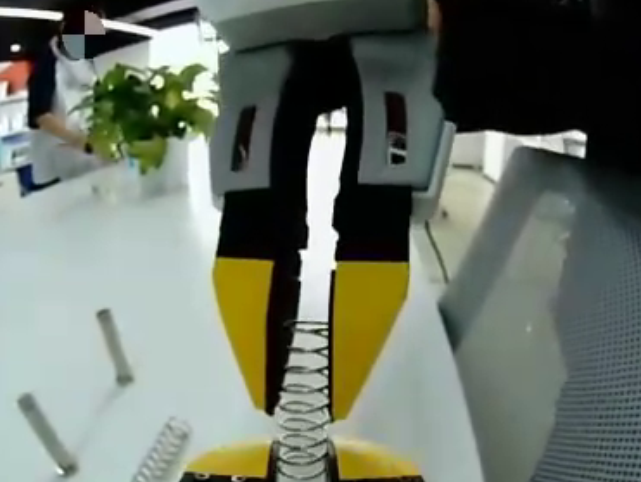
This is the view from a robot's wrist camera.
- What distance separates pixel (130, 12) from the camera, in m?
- 3.793 m
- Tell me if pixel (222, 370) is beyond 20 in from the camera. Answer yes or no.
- no
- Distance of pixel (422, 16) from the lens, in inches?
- 4.3 in
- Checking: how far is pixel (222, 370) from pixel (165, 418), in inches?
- 2.3 in
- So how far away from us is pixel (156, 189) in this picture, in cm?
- 76.8 cm
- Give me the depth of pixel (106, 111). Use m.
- 0.710 m
